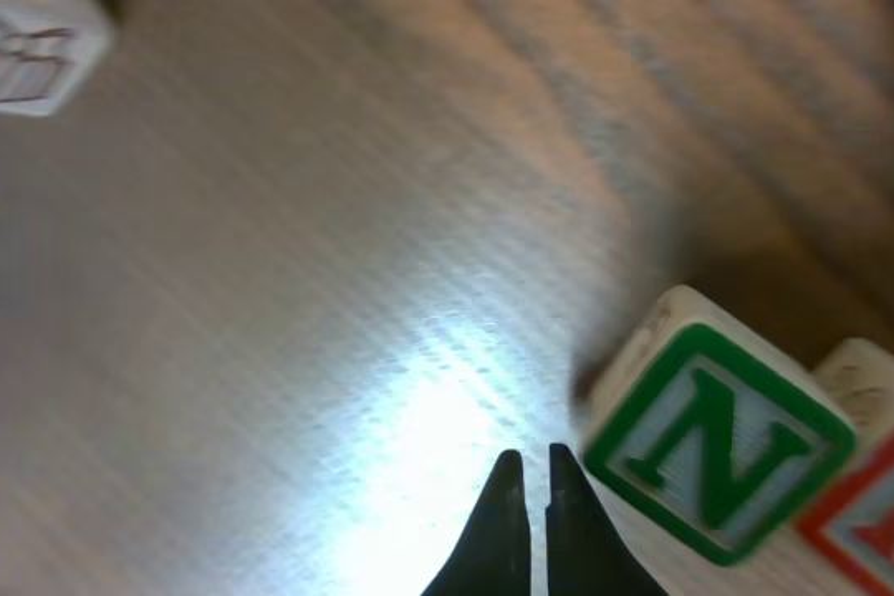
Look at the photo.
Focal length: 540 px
> Please say if the green block near (725, 437) is on the left or right of the tool.
Right
